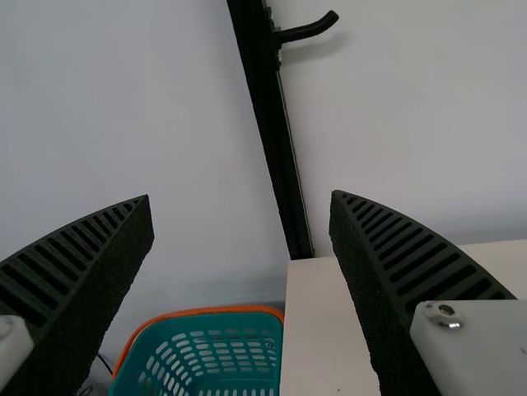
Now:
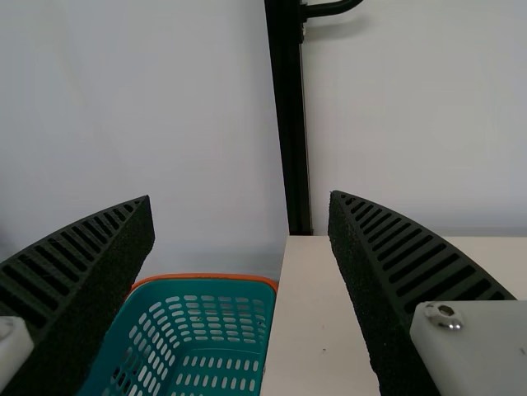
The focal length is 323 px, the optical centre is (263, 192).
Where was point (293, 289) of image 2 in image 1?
[299, 321]
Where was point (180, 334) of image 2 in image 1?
[191, 370]
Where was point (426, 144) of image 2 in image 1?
[419, 154]
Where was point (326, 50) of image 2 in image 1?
[305, 72]
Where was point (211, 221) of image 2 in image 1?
[209, 251]
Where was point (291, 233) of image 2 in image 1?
[291, 258]
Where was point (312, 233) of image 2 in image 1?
[313, 254]
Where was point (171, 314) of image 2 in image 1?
[179, 352]
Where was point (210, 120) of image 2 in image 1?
[196, 153]
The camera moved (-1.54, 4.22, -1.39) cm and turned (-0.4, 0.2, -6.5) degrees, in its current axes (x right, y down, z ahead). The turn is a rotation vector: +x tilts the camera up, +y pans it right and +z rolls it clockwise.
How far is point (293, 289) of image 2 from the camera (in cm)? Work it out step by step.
Match in image 1: (299, 321)
Lens distortion: small
Without the rotation = (299, 321) rotated by (0.4, -0.2, 6.5) degrees = (283, 322)
Shift in y = 322 - 289 = 33 px
Pixels from centre = 322 - 192 = 130 px
Depth = (focal length * move down - pixels from centre * move ahead) / shift = (323 * 4.22 - 130 * (-1.39)) / 33 = (1363.06 - (-180.7)) / 33 = 1543.76 / 33 = 46.8 cm
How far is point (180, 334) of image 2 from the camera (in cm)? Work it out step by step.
Match in image 1: (191, 370)
Lens distortion: small
Without the rotation = (191, 370) rotated by (0.4, -0.2, 6.5) degrees = (171, 358)
Shift in y = 358 - 334 = 24 px
Pixels from centre = 358 - 192 = 166 px
Depth = (focal length * move down - pixels from centre * move ahead) / shift = (323 * 4.22 - 166 * (-1.39)) / 24 = (1363.06 - (-230.74)) / 24 = 1593.8 / 24 = 66.4 cm
